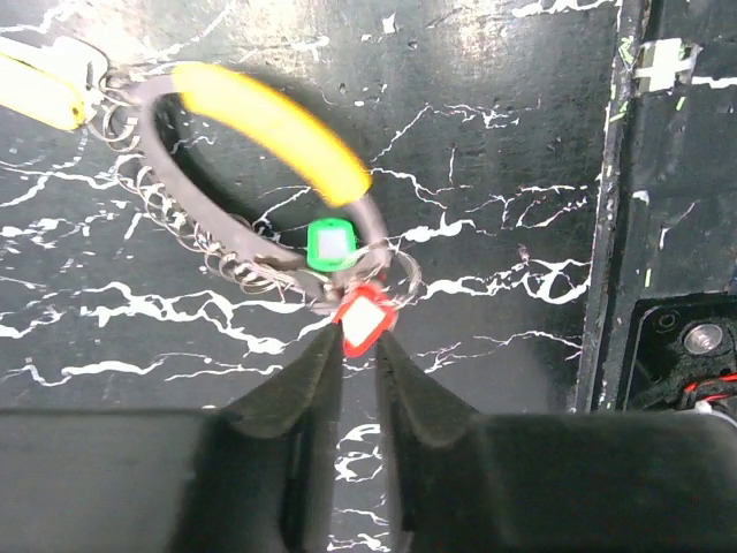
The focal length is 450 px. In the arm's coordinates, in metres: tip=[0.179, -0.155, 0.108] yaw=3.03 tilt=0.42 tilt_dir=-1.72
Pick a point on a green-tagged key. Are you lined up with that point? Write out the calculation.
Green-tagged key: at (328, 244)
Going straight down, the gripper lands at: (355, 258)
Gap right in the picture ≈ -0.013 m
Gap up in the picture ≈ 0.005 m
Picture right, in the arm's axes = (cos(yaw), sin(yaw)) = (cos(3.03), sin(3.03)) = (-0.994, 0.111)
Picture up, in the arm's axes = (-sin(yaw), cos(yaw)) = (-0.111, -0.994)
Move = gap right × picture right + gap up × picture up = -0.013 × (-0.994, 0.111) + 0.005 × (-0.111, -0.994) = (0.012, -0.006) m
Target = tip + move = (0.179, -0.155) + (0.012, -0.006) = (0.191, -0.161) m
Length of the move = √(0.012² + (-0.006)²) = 0.013 m
Lined up (within 0.02 m)? 0.013 < 0.02, so yes
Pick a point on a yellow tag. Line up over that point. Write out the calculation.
Yellow tag: at (40, 86)
Going straight down, the gripper lands at: (355, 258)
Gap right in the picture ≈ -0.140 m
Gap up in the picture ≈ 0.072 m
Picture right, in the arm's axes = (cos(yaw), sin(yaw)) = (cos(3.03), sin(3.03)) = (-0.994, 0.111)
Picture up, in the arm's axes = (-sin(yaw), cos(yaw)) = (-0.111, -0.994)
Move = gap right × picture right + gap up × picture up = -0.140 × (-0.994, 0.111) + 0.072 × (-0.111, -0.994) = (0.131, -0.087) m
Target = tip + move = (0.179, -0.155) + (0.131, -0.087) = (0.310, -0.242) m
Length of the move = √(0.131² + (-0.087)²) = 0.157 m
Lined up to begin with (within 0.02 m)? 0.157 ≥ 0.02, so no
